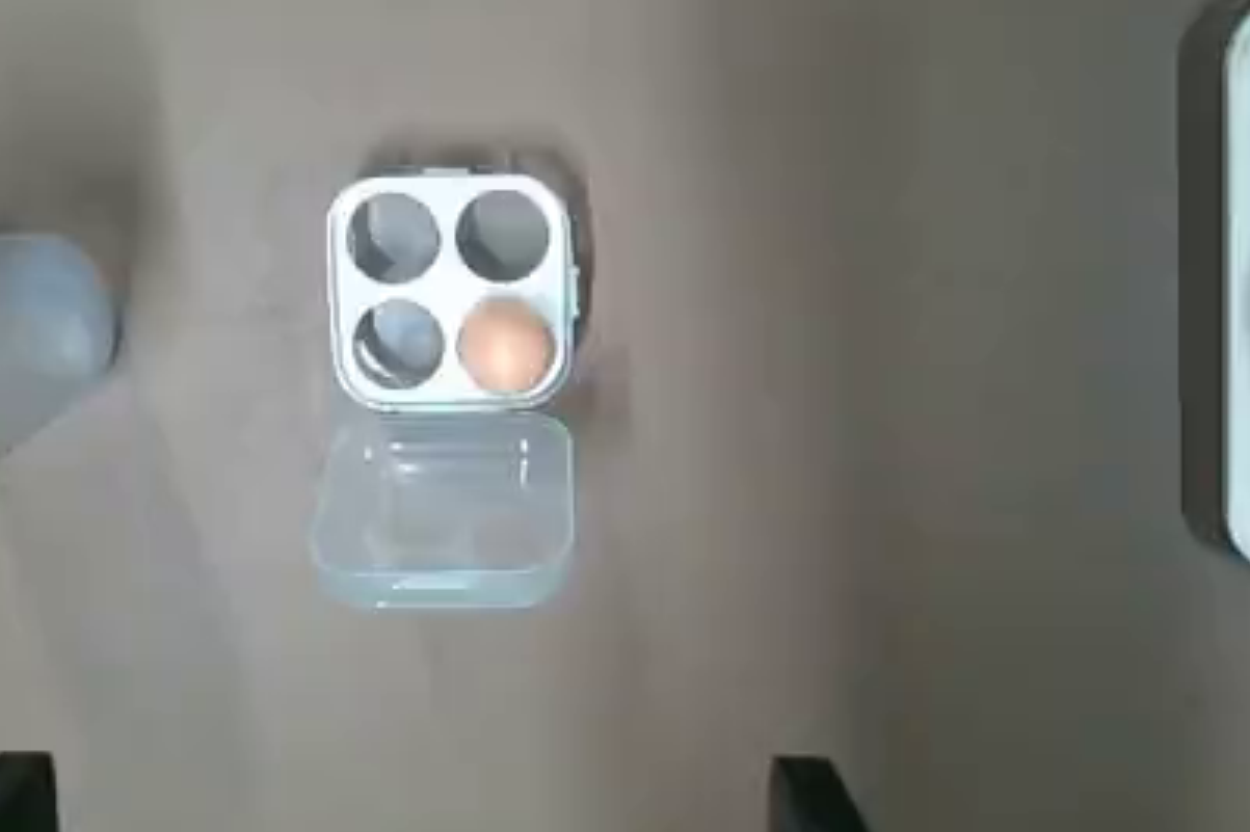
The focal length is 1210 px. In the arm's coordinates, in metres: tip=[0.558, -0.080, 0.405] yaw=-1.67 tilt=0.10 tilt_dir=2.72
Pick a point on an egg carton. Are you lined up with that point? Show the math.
Egg carton: at (447, 288)
Spot straight below the gripper: (506, 313)
Offset right in the image ~ -0.026 m
Offset up in the image ~ 0.008 m
Image right, in the arm's axes = (cos(yaw), sin(yaw)) = (cos(-1.67), sin(-1.67)) = (-0.099, -0.995)
Image up, in the arm's axes = (-sin(yaw), cos(yaw)) = (0.995, -0.099)
Move = offset right * image right + offset up * image up = -0.026 * (-0.099, -0.995) + 0.008 * (0.995, -0.099) = (0.011, 0.025) m
Target = tip + move = (0.558, -0.080) + (0.011, 0.025) = (0.569, -0.055) m
Distance to move = sqrt(0.011**2 + 0.025**2) = 0.027 m
Lined up (within 0.02 m)? 0.027 >= 0.02, so no
